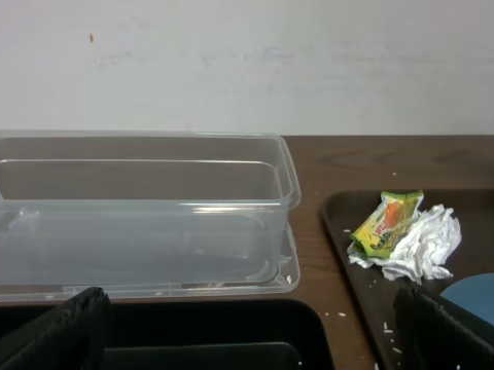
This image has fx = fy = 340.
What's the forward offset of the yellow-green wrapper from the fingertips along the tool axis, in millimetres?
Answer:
237
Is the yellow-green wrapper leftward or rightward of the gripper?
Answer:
right
